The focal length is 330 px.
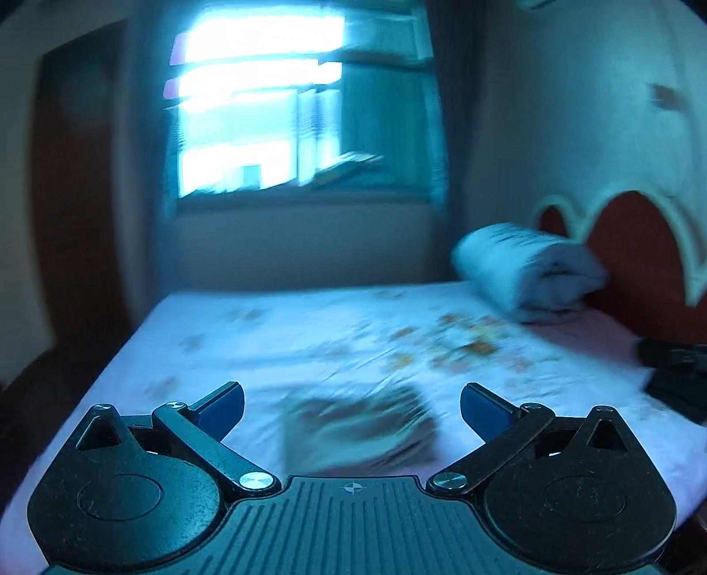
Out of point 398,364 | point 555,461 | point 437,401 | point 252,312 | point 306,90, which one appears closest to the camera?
point 555,461

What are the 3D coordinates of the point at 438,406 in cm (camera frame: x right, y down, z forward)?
(23.0, 26.3, 82.2)

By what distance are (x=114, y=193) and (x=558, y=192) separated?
256.3 centimetres

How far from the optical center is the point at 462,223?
1.901 meters

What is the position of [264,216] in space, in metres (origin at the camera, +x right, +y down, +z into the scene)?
(-0.491, -0.516, 1.796)

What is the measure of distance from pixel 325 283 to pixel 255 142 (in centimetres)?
98.4

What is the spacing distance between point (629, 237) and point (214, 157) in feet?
7.319

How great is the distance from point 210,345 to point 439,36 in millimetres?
2136

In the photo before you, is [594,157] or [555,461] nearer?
[555,461]

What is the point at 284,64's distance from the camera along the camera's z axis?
1585 millimetres

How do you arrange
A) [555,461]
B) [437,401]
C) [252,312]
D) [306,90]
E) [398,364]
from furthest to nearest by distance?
[306,90] > [252,312] > [398,364] > [437,401] > [555,461]

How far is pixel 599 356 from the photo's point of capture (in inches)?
38.90

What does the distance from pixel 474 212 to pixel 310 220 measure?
101.4cm

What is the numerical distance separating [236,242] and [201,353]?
92.9cm

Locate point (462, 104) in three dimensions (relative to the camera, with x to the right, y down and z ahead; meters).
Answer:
(0.681, -1.226, 1.653)

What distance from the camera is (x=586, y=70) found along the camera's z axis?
3.289ft

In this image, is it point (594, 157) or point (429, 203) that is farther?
point (429, 203)

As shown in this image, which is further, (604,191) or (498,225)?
(498,225)

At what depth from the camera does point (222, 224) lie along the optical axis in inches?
69.40

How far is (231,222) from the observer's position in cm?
176.9

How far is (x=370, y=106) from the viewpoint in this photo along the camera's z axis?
1808mm

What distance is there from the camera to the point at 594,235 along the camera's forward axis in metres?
1.166

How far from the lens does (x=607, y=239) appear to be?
1093 millimetres
